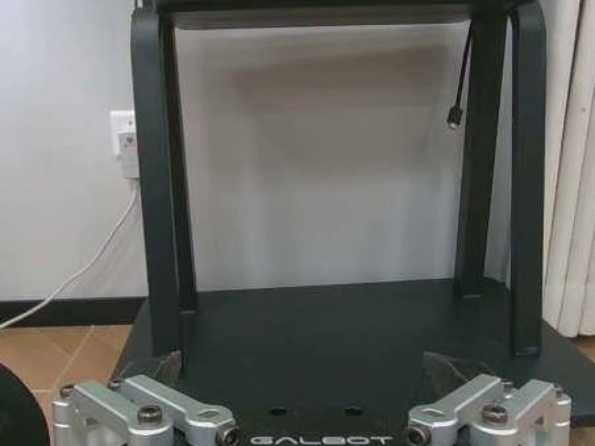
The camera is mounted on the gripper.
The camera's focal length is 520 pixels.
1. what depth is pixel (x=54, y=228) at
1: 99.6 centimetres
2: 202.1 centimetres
1
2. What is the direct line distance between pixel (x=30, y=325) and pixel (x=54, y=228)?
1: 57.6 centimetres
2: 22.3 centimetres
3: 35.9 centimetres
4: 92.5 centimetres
2
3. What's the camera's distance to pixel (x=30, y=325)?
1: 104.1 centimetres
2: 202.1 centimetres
1
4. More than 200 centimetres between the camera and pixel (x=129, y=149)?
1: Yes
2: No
2
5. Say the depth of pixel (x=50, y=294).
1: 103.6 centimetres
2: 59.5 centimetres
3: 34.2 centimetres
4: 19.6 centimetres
1
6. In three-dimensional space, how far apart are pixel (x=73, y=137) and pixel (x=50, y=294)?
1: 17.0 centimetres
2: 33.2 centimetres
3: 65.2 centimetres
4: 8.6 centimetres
2
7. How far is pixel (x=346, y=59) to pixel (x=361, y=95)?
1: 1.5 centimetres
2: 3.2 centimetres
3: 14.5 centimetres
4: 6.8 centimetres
4
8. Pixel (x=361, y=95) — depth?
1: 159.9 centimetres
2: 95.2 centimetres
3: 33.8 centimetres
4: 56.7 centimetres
2
